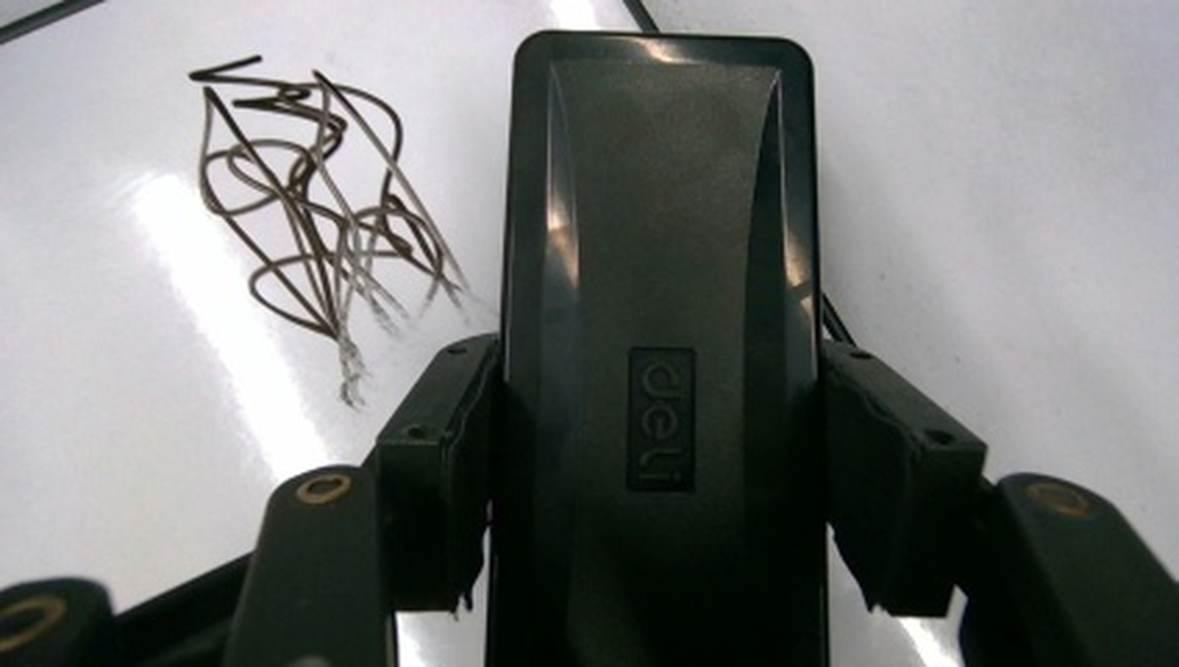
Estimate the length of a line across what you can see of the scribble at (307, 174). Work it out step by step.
True size ≈ 6.5 cm
Opposite edges: (246, 59), (391, 331)
Apparent size = sqrt((391 - 246)^2 + (331 - 59)^2) = 308 px
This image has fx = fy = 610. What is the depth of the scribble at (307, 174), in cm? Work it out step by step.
Distance from the camera = focal length * true size / apparent size = 610 * 6.5 / 308 = 12.9 cm
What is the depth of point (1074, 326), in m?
0.131
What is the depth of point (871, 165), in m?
0.133
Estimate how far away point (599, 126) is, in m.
0.083
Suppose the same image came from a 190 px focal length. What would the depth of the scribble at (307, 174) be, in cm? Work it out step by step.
Distance from the camera = focal length * true size / apparent size = 190 * 6.5 / 308 = 4.0 cm
